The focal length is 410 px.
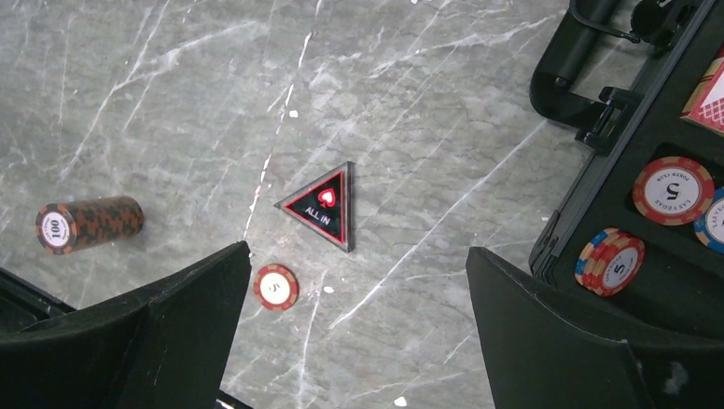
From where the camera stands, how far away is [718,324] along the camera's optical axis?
0.232 metres

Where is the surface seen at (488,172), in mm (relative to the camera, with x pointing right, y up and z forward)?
(90, 23, 285)

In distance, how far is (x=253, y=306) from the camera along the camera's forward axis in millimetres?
349

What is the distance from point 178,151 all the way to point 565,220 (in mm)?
306

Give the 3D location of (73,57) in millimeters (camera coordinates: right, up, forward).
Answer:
(-262, 134, 369)

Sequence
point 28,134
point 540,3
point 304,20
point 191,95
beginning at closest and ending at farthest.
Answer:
point 540,3, point 304,20, point 191,95, point 28,134

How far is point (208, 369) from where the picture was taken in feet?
0.376

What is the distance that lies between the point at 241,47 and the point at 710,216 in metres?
0.339

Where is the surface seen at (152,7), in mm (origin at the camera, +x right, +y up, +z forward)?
(-176, 166, 342)

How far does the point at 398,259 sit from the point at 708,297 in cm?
19.3

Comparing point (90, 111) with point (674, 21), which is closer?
point (674, 21)

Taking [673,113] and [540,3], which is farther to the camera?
[540,3]

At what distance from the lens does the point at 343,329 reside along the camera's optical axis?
1.079 ft

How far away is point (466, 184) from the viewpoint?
29.0 centimetres

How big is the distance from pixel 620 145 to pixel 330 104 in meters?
0.195

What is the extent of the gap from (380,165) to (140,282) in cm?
25.2

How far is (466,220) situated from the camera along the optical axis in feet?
0.963

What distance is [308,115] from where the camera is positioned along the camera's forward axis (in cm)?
31.6

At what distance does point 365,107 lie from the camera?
0.304 metres

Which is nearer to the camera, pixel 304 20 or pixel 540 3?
pixel 540 3

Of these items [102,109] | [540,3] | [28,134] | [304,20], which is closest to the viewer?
[540,3]

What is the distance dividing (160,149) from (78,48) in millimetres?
122

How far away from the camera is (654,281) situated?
0.782 feet
